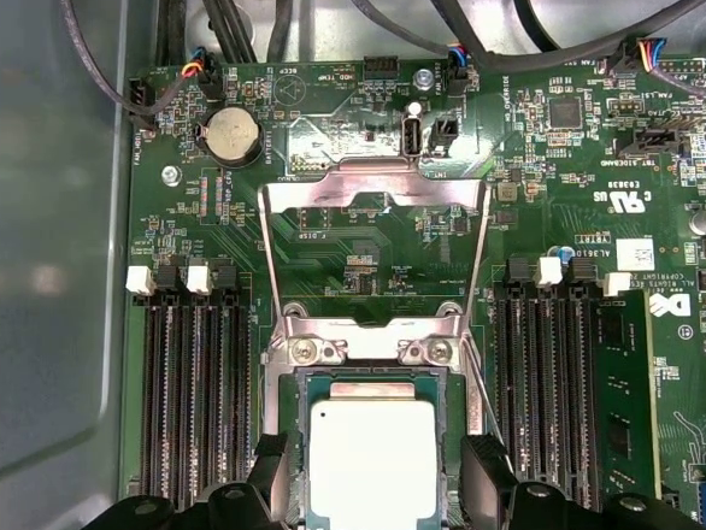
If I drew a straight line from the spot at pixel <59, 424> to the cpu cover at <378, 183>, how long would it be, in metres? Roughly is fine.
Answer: 0.13
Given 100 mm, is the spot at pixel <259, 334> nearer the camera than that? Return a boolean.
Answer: False
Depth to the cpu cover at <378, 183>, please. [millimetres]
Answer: 174
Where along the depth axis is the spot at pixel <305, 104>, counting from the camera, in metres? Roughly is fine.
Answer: 0.18
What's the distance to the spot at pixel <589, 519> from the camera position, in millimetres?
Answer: 99
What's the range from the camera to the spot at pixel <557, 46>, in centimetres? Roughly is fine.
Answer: 18
